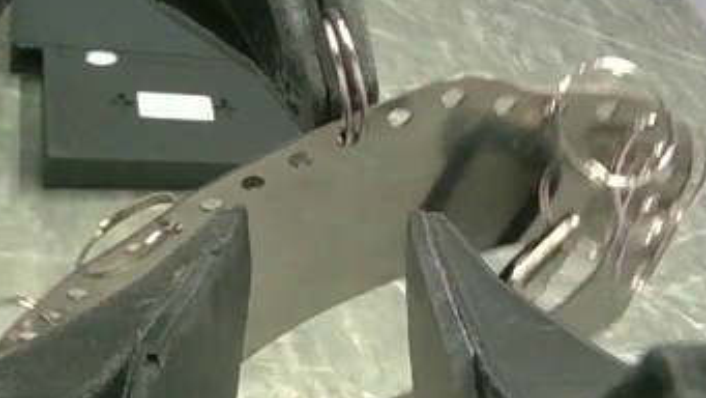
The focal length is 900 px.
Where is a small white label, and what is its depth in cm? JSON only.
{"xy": [162, 104], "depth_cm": 56.1}
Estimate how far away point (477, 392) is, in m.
0.07
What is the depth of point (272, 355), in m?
0.48
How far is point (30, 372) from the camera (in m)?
0.08
